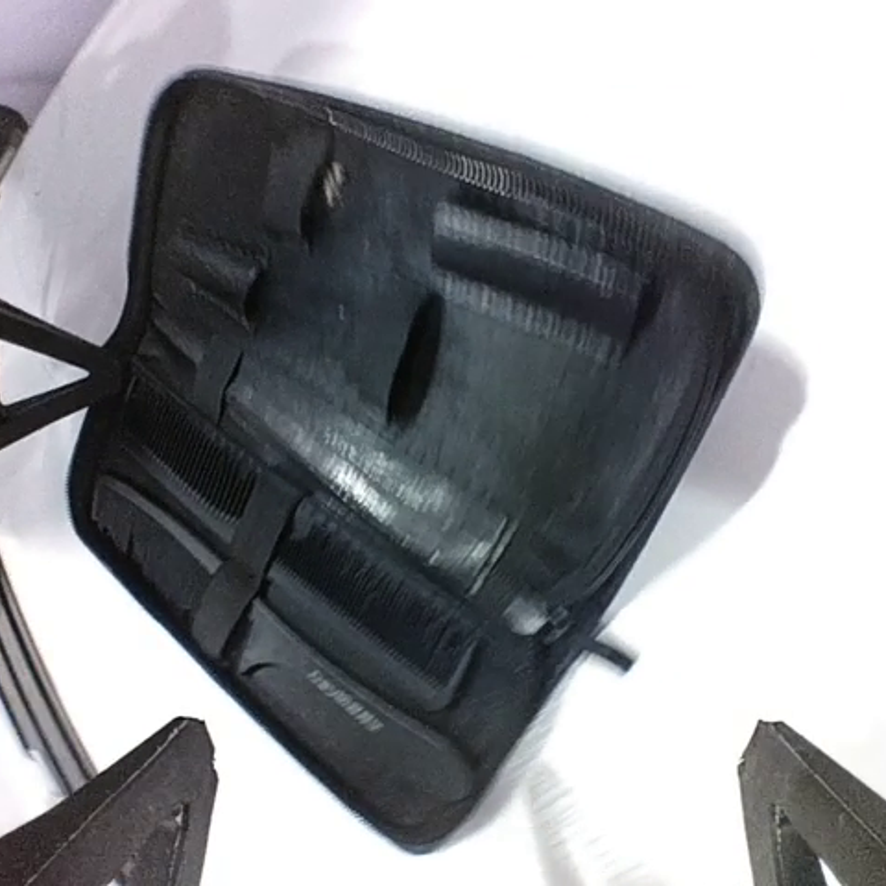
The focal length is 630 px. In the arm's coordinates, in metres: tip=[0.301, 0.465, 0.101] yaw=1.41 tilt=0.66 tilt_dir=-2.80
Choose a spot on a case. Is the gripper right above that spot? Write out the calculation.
Case: pixel (429, 368)
Spot straight below the gripper: (585, 662)
Error right in the picture ≈ -0.039 m
Error up in the picture ≈ 0.082 m
Picture right, in the arm's axes = (cos(yaw), sin(yaw)) = (cos(1.41), sin(1.41)) = (0.160, 0.987)
Picture up, in the arm's axes = (-sin(yaw), cos(yaw)) = (-0.987, 0.160)
Move = error right · picture right + error up · picture up = -0.039 · (0.160, 0.987) + 0.082 · (-0.987, 0.160) = (-0.087, -0.025) m
Goal = tip + move = (0.301, 0.465) + (-0.087, -0.025) = (0.214, 0.440) m
Length of the move = √((-0.087)² + (-0.025)²) = 0.091 m
Lined up (within 0.02 m)? 0.091 ≥ 0.02, so no
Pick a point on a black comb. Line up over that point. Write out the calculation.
Black comb: pixel (405, 637)
Spot straight below the gripper: (585, 662)
Error right in the picture ≈ -0.052 m
Error up in the picture ≈ 0.005 m
Picture right, in the arm's axes = (cos(yaw), sin(yaw)) = (cos(1.41), sin(1.41)) = (0.160, 0.987)
Picture up, in the arm's axes = (-sin(yaw), cos(yaw)) = (-0.987, 0.160)
Move = error right · picture right + error up · picture up = -0.052 · (0.160, 0.987) + 0.005 · (-0.987, 0.160) = (-0.013, -0.051) m
Goal = tip + move = (0.301, 0.465) + (-0.013, -0.051) = (0.288, 0.414) m
Length of the move = √((-0.013)² + (-0.051)²) = 0.053 m
Lined up to begin with (within 0.02 m)? 0.053 ≥ 0.02, so no
